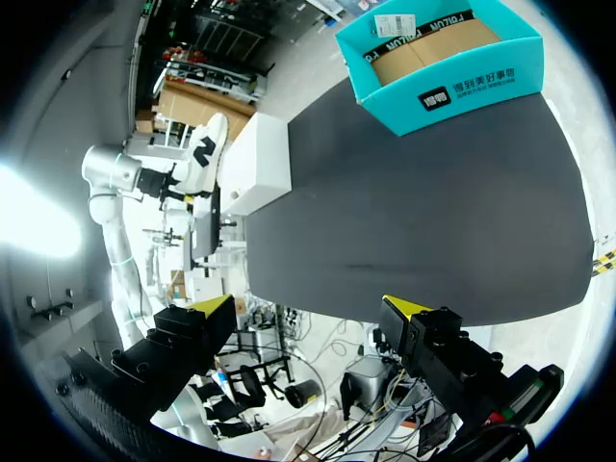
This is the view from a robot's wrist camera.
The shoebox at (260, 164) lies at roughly 63 centimetres from the camera.
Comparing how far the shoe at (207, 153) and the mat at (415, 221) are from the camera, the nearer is the mat.
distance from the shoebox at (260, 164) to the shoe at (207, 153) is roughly 18 centimetres
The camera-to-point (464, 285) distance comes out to 28 centimetres.
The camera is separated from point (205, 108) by 271 centimetres.
